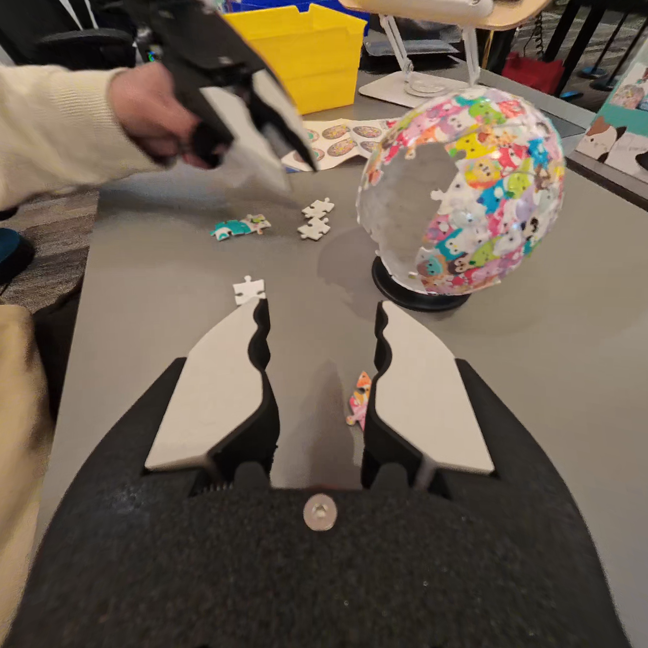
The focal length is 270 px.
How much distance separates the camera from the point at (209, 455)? Roughly 62 millimeters
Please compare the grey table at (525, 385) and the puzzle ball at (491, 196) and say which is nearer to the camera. The puzzle ball
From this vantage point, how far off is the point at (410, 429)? Roughly 68 millimeters
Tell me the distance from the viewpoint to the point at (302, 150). Roughly 263 millimeters
